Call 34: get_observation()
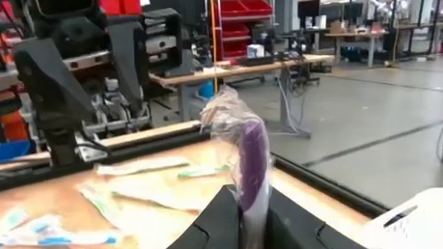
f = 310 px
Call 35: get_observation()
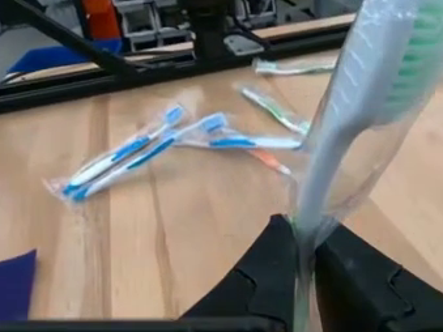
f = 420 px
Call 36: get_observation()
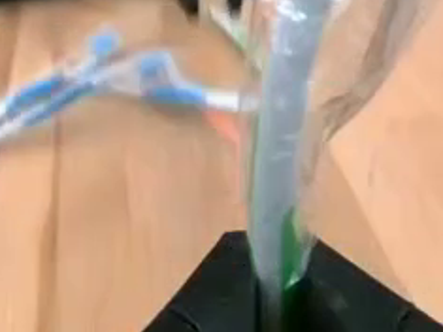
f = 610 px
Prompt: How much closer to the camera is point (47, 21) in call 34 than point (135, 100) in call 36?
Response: 220 millimeters.

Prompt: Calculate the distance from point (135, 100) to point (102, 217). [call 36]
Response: Approx. 129 millimeters.

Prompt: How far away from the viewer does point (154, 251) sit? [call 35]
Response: Approx. 360 millimeters.

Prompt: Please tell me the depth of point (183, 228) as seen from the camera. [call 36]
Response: Approx. 371 millimeters.

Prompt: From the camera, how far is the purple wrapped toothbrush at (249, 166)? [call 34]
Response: Approx. 87 millimeters.

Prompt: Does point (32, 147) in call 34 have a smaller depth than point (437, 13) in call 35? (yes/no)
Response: No.

